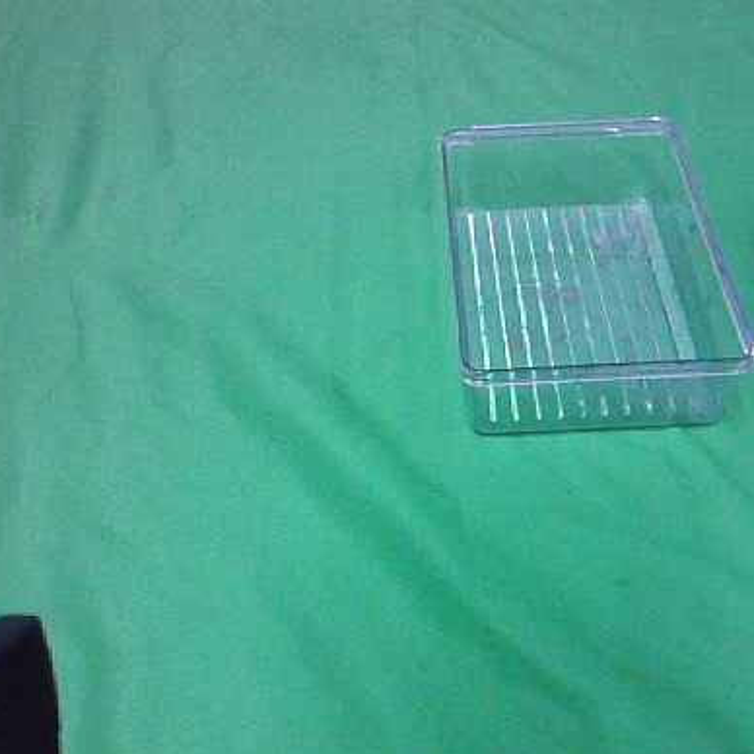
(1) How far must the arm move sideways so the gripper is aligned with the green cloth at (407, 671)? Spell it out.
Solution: One centimetre left
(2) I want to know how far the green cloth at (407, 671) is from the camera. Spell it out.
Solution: Thirty-eight centimetres
